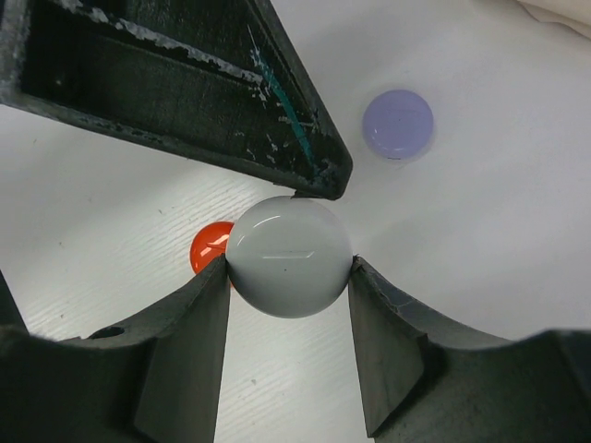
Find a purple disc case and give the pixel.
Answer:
(398,124)

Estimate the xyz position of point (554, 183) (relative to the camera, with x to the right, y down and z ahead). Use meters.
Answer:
(0.181, -0.028, 0.249)

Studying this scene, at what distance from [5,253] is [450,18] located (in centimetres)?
40.3

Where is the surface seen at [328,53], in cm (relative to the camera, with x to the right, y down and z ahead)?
(2.5, -13.0, 27.6)

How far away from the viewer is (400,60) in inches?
10.58

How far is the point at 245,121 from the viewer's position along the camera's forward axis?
9.2 cm

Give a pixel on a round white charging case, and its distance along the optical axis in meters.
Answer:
(289, 256), 0.129 meters

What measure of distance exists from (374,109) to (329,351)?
17.6 centimetres

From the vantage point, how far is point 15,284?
29.7cm

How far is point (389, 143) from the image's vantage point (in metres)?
0.250

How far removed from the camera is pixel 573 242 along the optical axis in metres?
0.245

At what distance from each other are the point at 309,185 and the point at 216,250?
0.566 ft

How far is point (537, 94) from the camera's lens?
0.835 ft

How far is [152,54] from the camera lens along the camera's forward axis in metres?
0.085

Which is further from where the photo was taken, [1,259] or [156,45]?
[1,259]

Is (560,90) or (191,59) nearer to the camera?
(191,59)

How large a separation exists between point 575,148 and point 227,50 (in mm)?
267

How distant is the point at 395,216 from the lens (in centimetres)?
26.2

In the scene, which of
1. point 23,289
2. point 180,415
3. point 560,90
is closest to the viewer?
point 180,415
